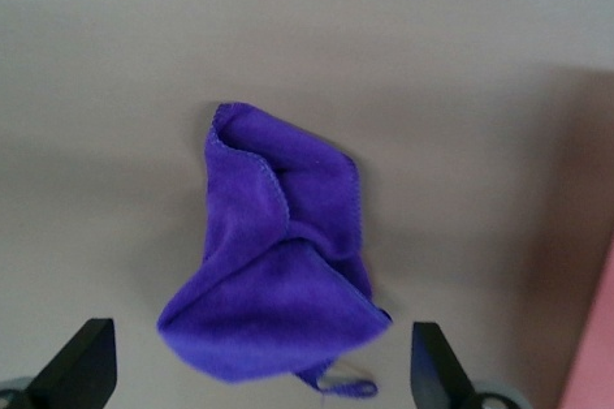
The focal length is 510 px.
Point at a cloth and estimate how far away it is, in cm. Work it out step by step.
Location: (277, 297)
Edges: (261, 377), (323, 142)
Size in pixels = √((323 - 261)² + (377 - 142)²) = 243 px
Real size ≈ 15.2 cm
Distance from the camera = focal length × real size / size in pixels = 510 × 15.2 / 243 = 31.9 cm
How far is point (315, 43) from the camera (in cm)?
28.7
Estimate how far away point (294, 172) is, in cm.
29.2
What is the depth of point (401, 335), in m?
0.35
